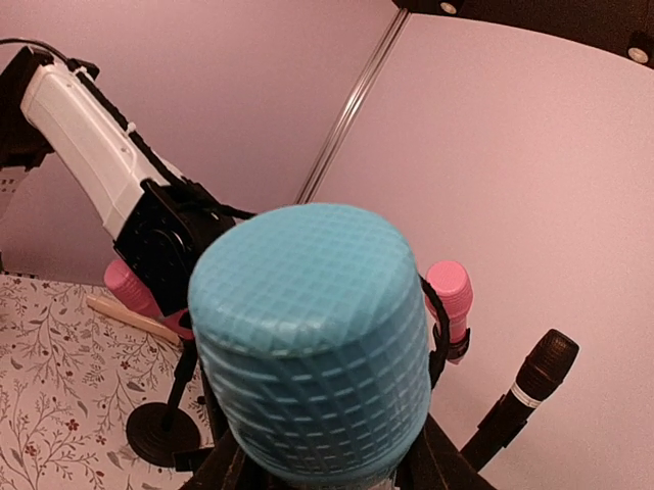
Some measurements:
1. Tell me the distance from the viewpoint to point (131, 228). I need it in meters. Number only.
0.208
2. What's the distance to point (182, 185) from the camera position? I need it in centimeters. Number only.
23.9
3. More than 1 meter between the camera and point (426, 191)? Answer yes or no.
no
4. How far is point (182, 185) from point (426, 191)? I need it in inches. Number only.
23.7
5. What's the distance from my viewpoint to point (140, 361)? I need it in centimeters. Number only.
52.6
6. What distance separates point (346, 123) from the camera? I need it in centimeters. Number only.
91.8
